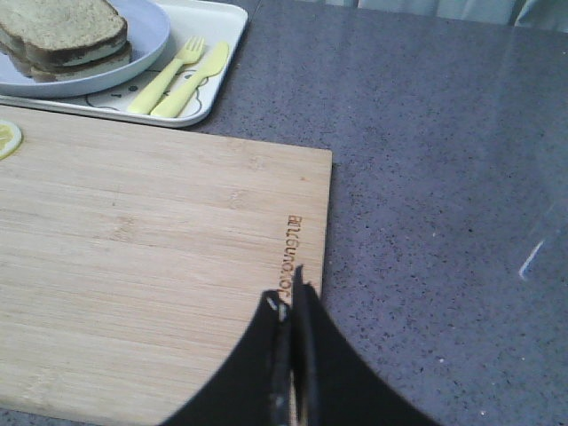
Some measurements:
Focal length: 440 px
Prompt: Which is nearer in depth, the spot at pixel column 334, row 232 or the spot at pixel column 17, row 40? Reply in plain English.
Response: I'd say the spot at pixel column 334, row 232.

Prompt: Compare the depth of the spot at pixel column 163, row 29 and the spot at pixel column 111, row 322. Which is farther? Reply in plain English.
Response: Looks like the spot at pixel column 163, row 29.

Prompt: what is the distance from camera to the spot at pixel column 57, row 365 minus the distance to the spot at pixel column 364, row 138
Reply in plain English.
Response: Approximately -18.7 centimetres.

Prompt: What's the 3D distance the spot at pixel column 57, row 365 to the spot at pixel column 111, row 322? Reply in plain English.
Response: Roughly 3.4 centimetres in a straight line.

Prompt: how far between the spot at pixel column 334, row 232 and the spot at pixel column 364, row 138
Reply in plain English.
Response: Straight line: 12.8 centimetres.

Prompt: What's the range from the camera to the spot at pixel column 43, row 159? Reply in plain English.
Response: Maybe 35.3 centimetres.

